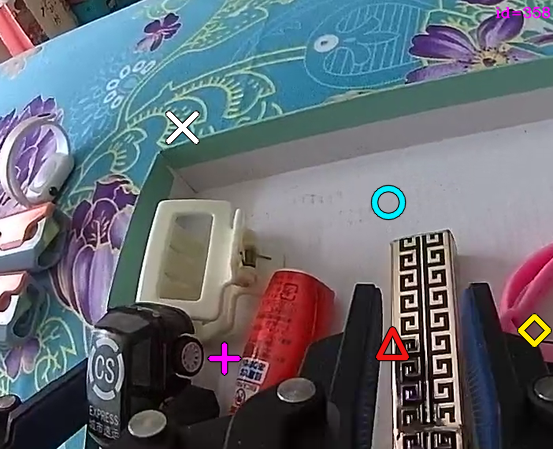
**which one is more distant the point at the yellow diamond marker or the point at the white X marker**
point at the white X marker

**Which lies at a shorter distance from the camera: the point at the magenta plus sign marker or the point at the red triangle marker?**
point at the red triangle marker

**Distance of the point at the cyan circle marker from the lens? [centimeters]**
18.5

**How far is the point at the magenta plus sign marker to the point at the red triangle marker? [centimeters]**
7.1

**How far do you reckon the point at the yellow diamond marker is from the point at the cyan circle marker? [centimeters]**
7.7

